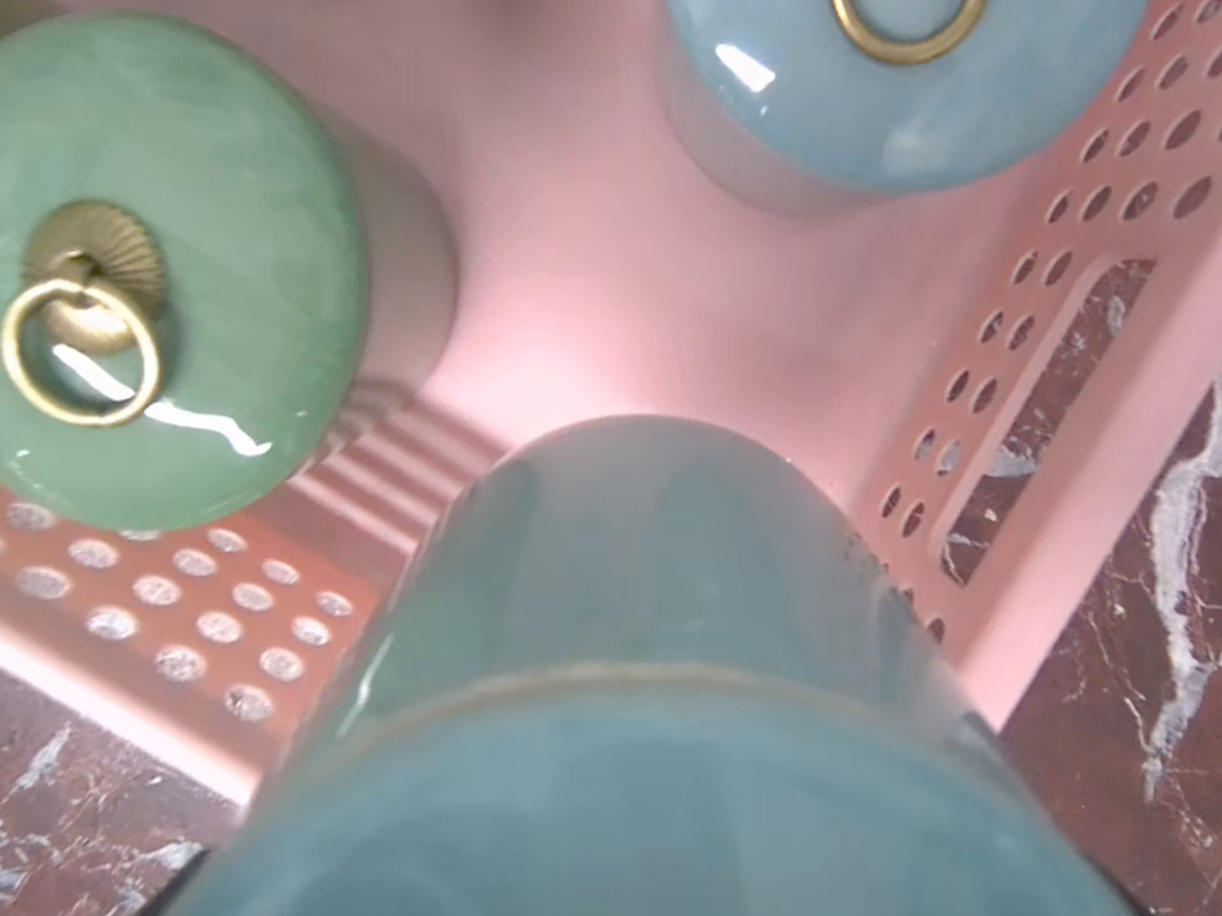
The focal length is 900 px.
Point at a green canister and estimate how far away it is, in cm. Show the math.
Location: (170, 263)
Opposite edges: (9, 485), (285, 86)
Size in the image = √((285 − 9)² + (485 − 86)²) = 485 px
Actual size ≈ 7.7 cm
Distance from the camera = focal length × actual size ÷ size in the image = 900 × 7.7 ÷ 485 = 14.3 cm
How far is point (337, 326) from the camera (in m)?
0.147
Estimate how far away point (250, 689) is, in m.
0.178
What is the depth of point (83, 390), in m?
0.140
